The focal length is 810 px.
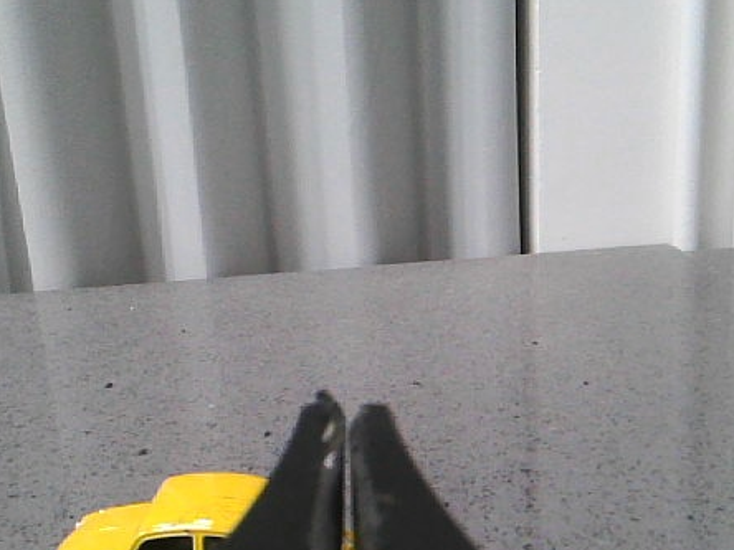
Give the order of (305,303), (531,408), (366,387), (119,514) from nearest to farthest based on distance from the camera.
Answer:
1. (119,514)
2. (531,408)
3. (366,387)
4. (305,303)

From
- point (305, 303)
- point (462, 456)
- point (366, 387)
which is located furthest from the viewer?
point (305, 303)

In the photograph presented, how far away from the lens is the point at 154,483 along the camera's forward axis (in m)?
0.366

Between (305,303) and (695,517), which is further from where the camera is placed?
(305,303)

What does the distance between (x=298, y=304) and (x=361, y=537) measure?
0.512 meters

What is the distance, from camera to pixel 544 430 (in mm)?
390

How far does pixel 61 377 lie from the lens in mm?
489

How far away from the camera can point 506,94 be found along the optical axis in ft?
2.136

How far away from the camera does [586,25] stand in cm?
63.2

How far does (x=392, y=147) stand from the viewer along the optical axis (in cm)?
67.2

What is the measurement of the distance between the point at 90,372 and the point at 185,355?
0.058m

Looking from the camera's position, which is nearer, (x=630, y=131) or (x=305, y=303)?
(x=305, y=303)

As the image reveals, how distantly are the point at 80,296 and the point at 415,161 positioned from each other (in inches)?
11.76

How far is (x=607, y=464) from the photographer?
14.06 inches

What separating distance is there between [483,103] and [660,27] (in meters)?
0.146

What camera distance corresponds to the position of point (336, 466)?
0.095 metres

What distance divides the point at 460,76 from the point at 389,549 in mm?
598

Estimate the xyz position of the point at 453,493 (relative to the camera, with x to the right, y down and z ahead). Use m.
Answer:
(0.036, 0.090, 0.343)

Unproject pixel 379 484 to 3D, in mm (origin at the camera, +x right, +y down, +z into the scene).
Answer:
(1, 23, 91)

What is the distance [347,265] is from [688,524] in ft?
1.367

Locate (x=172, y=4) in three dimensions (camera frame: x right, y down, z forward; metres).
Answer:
(-0.150, -0.210, 0.615)

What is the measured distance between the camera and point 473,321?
21.27 inches

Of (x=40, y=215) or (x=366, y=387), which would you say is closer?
(x=366, y=387)
